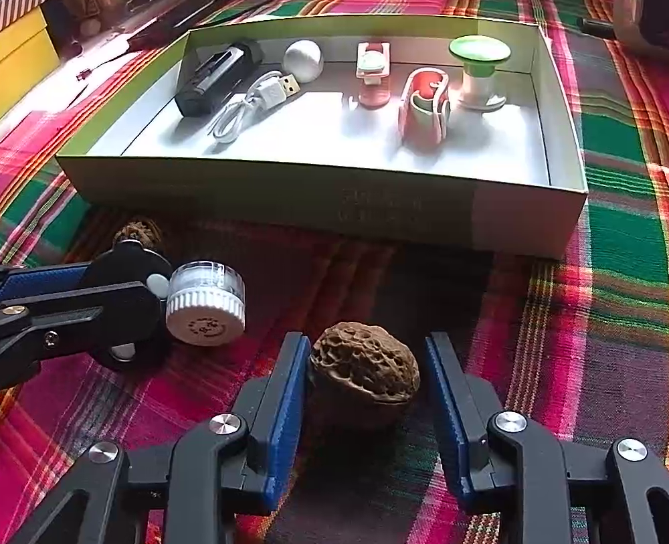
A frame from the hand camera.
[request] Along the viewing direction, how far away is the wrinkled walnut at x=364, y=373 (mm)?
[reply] ~105 mm.
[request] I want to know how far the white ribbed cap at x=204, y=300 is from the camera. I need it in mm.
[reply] ~125 mm.
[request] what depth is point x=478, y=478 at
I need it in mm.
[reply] ~69 mm.
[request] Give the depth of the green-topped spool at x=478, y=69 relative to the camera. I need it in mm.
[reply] ~184 mm.
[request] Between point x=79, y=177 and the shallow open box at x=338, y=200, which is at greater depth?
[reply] Point x=79, y=177.
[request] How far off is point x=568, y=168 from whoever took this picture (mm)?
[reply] ~132 mm.
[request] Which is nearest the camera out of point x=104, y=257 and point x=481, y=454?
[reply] Point x=481, y=454.
